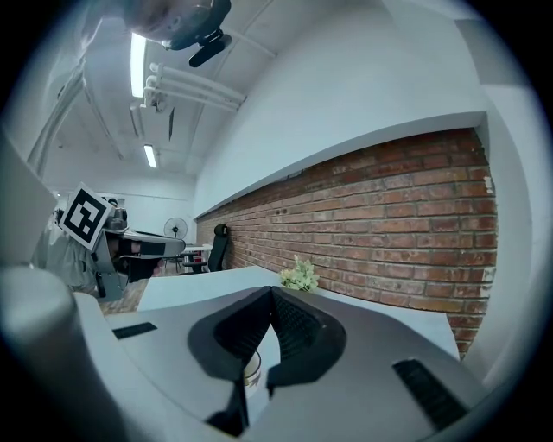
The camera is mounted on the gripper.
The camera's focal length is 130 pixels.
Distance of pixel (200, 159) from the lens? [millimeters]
Roughly 3321 millimeters from the viewpoint.
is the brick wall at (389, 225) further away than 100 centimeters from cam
Nope.
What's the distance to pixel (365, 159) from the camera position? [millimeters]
Maybe 488 millimeters.
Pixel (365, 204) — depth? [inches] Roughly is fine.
Close to 20 inches.
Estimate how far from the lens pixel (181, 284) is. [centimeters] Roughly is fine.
It's roughly 58 centimeters from the lens.
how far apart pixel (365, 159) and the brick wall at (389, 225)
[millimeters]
Roughly 311 millimeters.
